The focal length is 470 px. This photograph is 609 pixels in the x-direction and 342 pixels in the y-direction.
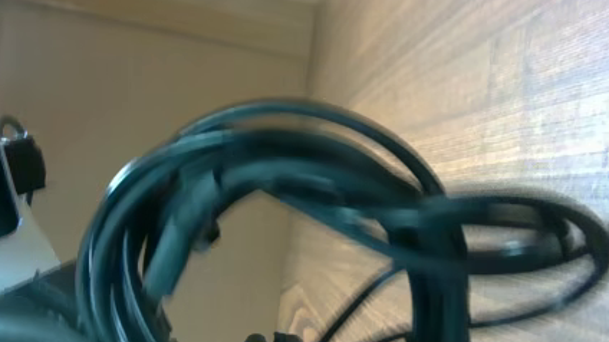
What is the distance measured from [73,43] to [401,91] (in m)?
0.688

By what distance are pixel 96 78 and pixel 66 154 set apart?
0.159 m

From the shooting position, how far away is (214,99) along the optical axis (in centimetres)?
91.6

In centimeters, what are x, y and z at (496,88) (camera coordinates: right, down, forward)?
(13.3, -5.7, 33.5)

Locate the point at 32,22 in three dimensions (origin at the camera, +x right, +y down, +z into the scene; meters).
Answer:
(-0.524, -0.286, 0.867)

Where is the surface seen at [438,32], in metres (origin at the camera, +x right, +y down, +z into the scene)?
(0.120, -0.124, 0.430)

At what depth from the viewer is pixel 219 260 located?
2.950 ft

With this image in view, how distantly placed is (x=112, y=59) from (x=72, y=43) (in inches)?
3.22

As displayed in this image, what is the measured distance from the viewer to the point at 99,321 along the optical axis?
11.1cm

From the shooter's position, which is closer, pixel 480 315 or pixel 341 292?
pixel 480 315

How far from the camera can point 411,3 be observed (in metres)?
0.500

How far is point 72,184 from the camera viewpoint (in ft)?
2.863

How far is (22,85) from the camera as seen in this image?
86.4cm

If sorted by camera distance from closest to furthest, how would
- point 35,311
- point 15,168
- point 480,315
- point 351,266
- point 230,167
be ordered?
point 230,167 → point 35,311 → point 15,168 → point 480,315 → point 351,266

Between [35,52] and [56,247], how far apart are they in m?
0.379

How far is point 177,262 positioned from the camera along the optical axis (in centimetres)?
10.7

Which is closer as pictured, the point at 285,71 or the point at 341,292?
the point at 341,292

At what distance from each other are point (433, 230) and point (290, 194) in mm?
29

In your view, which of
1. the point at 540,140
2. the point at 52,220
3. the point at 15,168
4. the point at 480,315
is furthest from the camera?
the point at 52,220

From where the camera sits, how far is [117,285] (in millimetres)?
110

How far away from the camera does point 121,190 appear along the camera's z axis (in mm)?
106

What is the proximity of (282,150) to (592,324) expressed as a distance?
21.5cm

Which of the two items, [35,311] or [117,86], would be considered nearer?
[35,311]
